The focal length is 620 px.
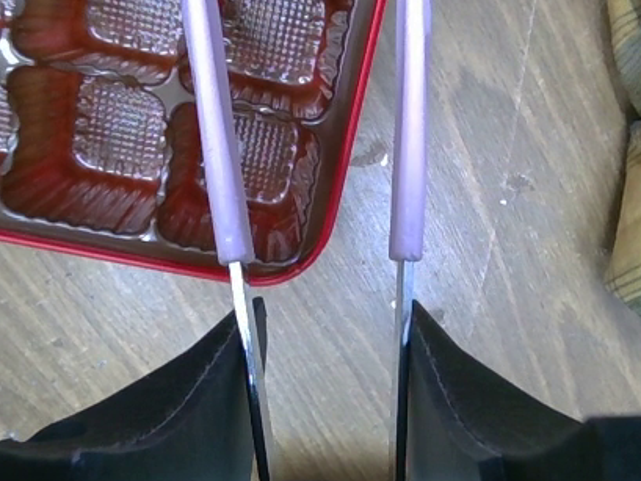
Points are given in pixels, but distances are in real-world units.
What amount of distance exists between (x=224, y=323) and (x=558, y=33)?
165 mm

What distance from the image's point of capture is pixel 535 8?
214 millimetres

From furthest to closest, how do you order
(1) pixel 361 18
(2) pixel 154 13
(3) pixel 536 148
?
(3) pixel 536 148, (2) pixel 154 13, (1) pixel 361 18

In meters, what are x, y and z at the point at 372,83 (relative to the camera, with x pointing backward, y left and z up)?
(-0.219, -0.019, 0.056)

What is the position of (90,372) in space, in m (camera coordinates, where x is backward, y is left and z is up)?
(-0.246, 0.090, -0.051)

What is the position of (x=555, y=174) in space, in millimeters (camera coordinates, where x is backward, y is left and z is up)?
(-233, -91, 25)

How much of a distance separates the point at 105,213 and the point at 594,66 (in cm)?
17.8

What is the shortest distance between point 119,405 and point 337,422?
0.604 ft

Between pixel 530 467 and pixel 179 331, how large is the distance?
21.3 centimetres

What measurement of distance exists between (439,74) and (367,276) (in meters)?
0.081

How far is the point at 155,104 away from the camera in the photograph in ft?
0.694

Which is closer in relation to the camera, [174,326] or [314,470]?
[174,326]

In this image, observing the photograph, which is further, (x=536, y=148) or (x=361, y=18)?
(x=536, y=148)

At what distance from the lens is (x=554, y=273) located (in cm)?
24.5

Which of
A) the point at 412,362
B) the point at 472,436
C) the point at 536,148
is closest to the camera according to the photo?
the point at 472,436

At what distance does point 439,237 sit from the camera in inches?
9.35

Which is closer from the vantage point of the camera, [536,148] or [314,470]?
[536,148]

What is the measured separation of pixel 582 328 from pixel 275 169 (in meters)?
0.145

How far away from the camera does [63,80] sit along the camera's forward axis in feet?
0.648

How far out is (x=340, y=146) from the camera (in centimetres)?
16.6

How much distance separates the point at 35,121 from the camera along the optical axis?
0.186 meters

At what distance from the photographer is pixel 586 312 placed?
0.827ft

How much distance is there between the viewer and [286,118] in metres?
0.210
